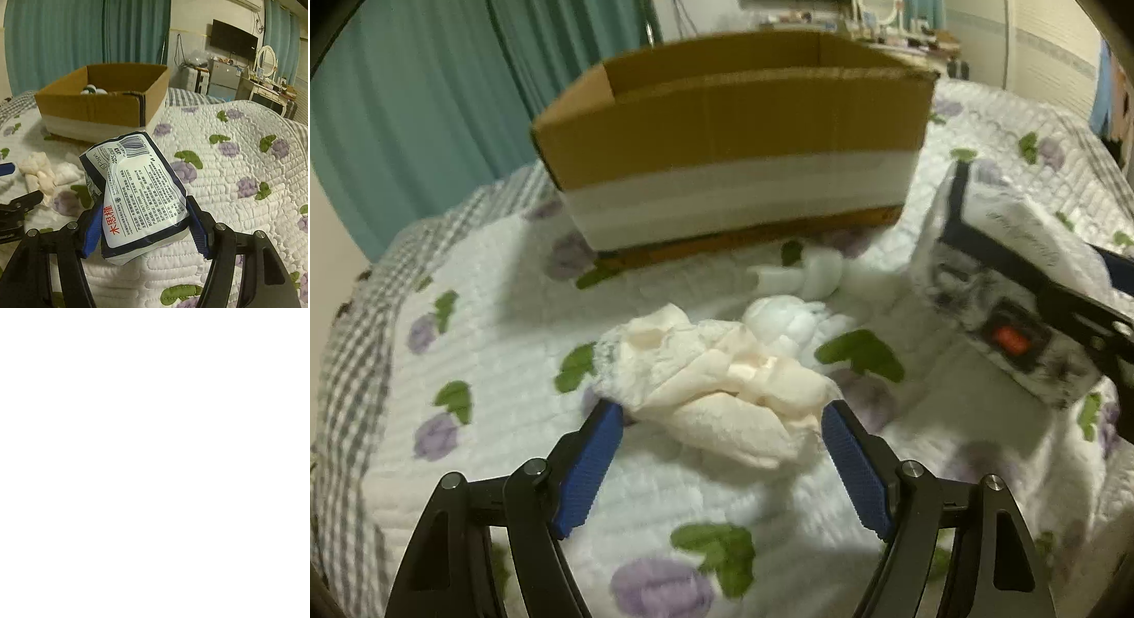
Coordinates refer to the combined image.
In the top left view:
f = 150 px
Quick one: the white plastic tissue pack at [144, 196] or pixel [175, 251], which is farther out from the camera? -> Pixel [175, 251]
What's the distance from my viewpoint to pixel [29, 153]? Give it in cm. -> 21.9 cm
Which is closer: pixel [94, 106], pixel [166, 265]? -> Pixel [166, 265]
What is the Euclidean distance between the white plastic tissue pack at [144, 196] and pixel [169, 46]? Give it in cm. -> 206.6 cm
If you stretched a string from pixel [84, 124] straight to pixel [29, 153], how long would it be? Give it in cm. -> 15.9 cm
